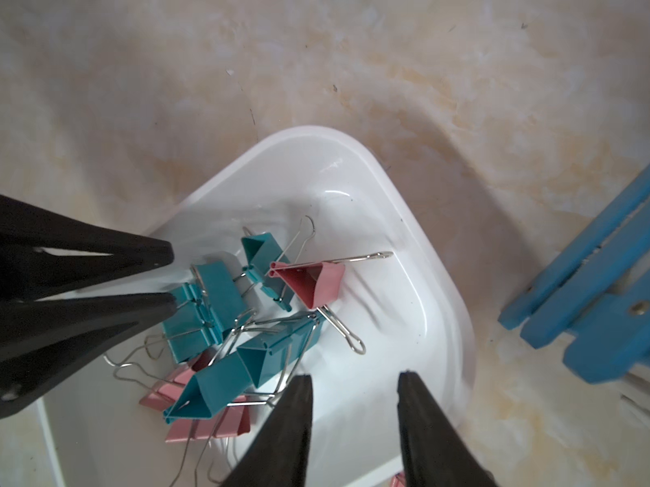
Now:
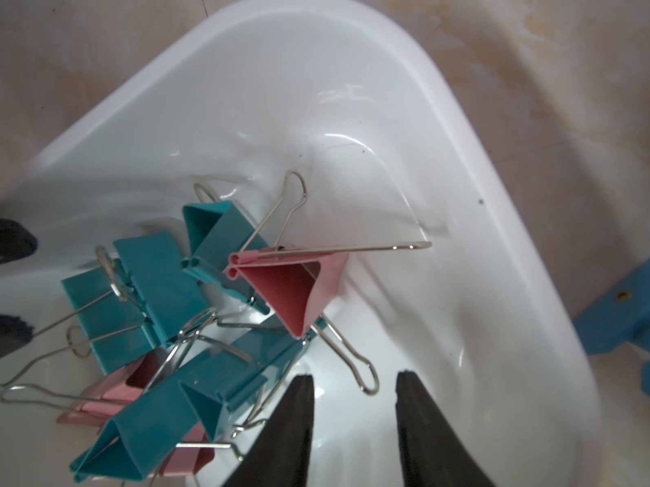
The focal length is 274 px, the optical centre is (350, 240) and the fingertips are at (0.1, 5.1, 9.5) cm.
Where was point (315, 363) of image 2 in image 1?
[324, 348]
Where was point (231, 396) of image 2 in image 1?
[272, 345]
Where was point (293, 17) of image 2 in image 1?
[305, 138]
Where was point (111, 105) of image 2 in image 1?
[207, 187]
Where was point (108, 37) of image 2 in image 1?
[189, 138]
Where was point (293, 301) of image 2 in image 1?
[308, 288]
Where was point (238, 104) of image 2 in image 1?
[276, 180]
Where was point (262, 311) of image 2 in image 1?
[287, 309]
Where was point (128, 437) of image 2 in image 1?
[204, 388]
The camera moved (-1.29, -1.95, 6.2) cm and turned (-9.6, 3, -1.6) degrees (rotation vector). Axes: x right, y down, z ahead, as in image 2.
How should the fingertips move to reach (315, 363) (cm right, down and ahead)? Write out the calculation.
Same point in image 1: (324, 348)
Lens distortion: small
Corrected for the turn = (324, 348) rotated by (9.6, -3, 1.6) degrees = (309, 297)
Shift in y = 297 - 363 = -66 px
Pixels from centre = 297 - 240 = 57 px
Depth = (focal length * move down - pixels from centre * move ahead) / shift = (274 * (-1.95) - 57 * 6.2) / (-66) = (-534.3 - 353.4) / (-66) = -887.7 / (-66) = 13.5 cm
Right of the camera ≈ -1.7 cm
Down from the camera ≈ 5.6 cm
From the fingertips = (right, down, depth) - fingertips = (-1.7, 5.6, 13.5) - (0.1, 5.1, 9.5) = (-1.8, 0.5, 4.0) cm
Between the fingers? no
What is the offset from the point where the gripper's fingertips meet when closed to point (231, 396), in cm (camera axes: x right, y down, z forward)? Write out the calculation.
Same point in image 1: (272, 345)
Lens distortion: small
Corrected for the turn = (272, 345) rotated by (9.6, -3, 1.6) degrees = (258, 294)
Shift in y = 294 - 396 = -102 px
Pixels from centre = 294 - 240 = 54 px
Depth = (focal length * move down - pixels from centre * move ahead) / shift = (274 * (-1.95) - 54 * 6.2) / (-102) = (-534.3 - 334.8) / (-102) = -869.1 / (-102) = 8.5 cm
Right of the camera ≈ -3.7 cm
Down from the camera ≈ 4.5 cm
From the fingertips = (right, down, depth) - fingertips = (-3.7, 4.5, 8.5) - (0.1, 5.1, 9.5) = (-3.8, -0.6, -1.0) cm
Between the fingers? maybe
